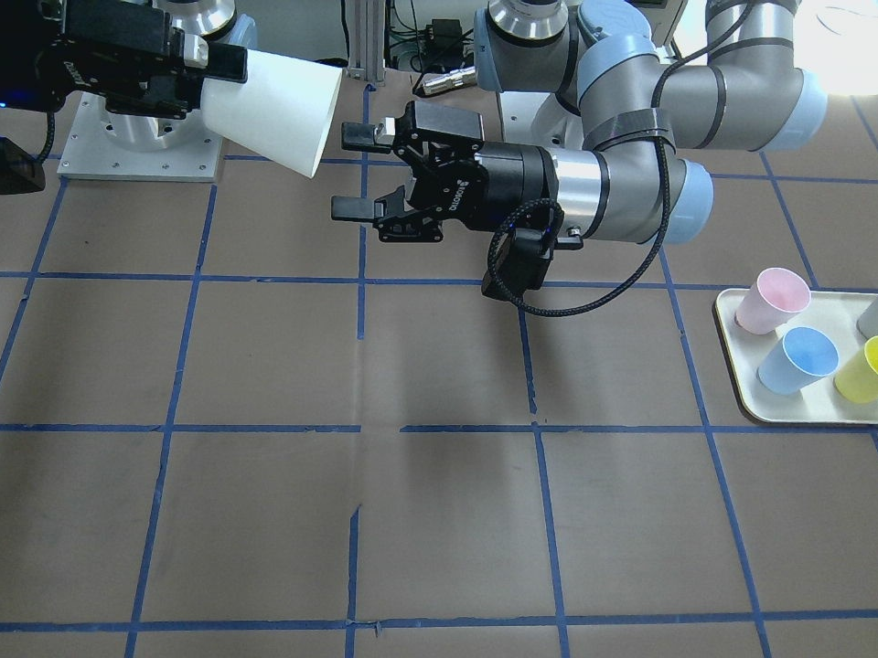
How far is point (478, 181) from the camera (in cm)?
51.5
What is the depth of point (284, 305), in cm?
94.3
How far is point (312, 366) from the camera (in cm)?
89.7
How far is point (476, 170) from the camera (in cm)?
50.9
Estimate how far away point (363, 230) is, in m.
1.014
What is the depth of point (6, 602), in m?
0.723
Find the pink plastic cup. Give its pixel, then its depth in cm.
(777, 295), 93.9 cm
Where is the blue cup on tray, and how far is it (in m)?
(804, 356), 0.895 m
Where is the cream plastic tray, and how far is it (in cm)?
(796, 354), 89.5 cm
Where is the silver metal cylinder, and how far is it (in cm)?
(455, 79), 117.9 cm
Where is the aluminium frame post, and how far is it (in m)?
(366, 16), 1.085 m
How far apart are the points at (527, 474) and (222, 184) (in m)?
0.668
